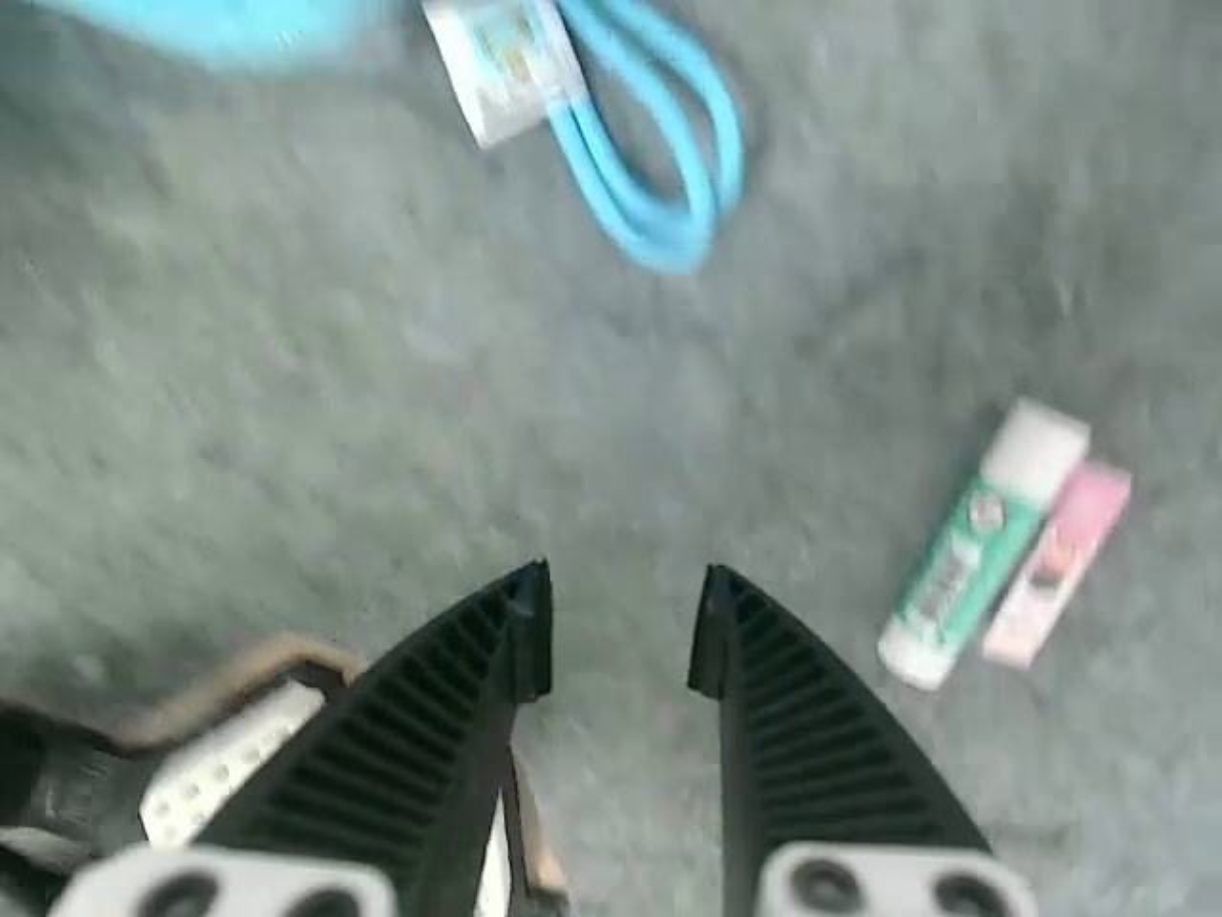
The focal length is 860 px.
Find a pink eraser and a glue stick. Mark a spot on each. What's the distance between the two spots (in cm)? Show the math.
Pink eraser: at (1093, 501), depth ≈ 22.6 cm
Glue stick: at (1037, 449), depth ≈ 22.1 cm
Offset across the image ≈ 2.1 cm
Depth offset = 22.6 - 22.1 = 0.5 cm
Straight-line distance = √(offset across the image² + depth offset²) = √(2.1² + 0.5²) = 2.2 cm
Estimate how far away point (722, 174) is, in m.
0.209
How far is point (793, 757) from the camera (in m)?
0.094
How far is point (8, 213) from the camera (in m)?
0.205
